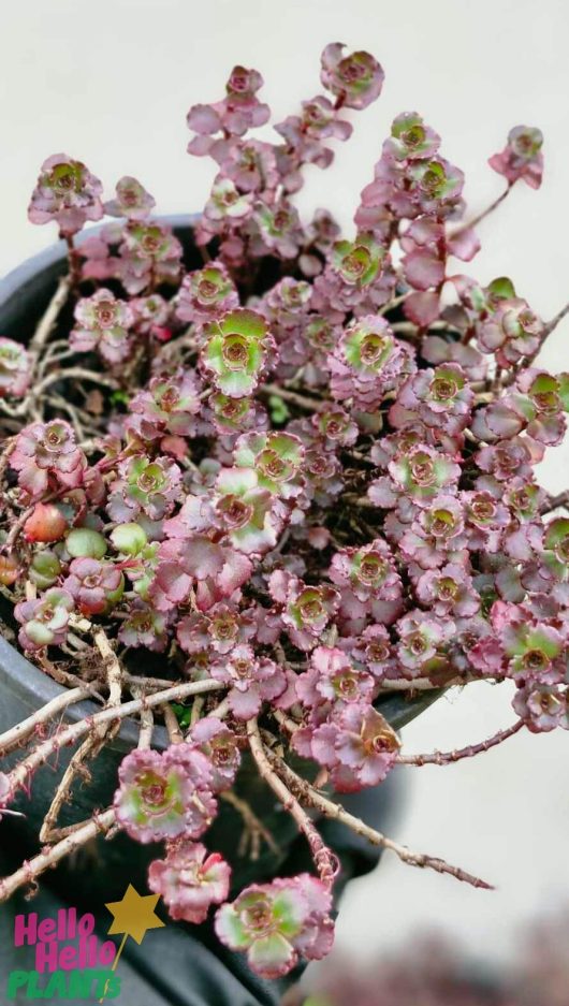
The depth of the trailing stem at [365, 829] is 460 millimeters.
The width of the trailing stem at [365, 829] is 3 millimeters.
